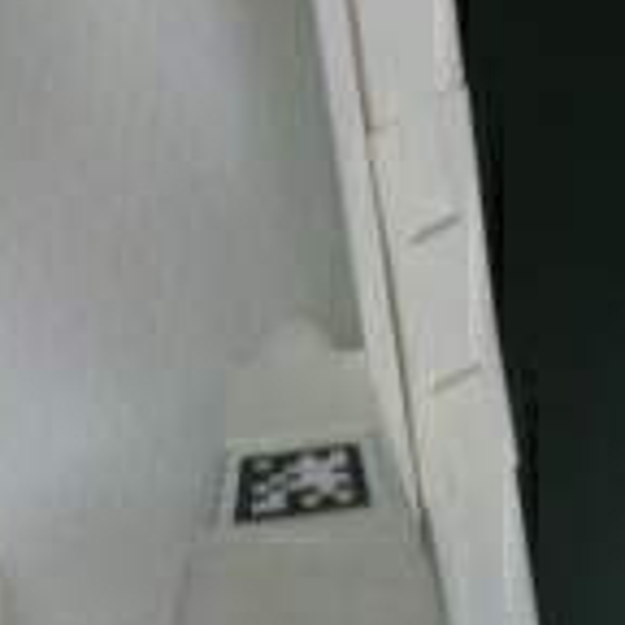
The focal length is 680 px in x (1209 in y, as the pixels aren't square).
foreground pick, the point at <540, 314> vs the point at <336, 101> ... The point at <336, 101>
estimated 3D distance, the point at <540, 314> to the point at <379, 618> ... 12 centimeters
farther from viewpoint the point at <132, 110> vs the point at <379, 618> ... The point at <132, 110>
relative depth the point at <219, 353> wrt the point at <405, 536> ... 9 centimeters
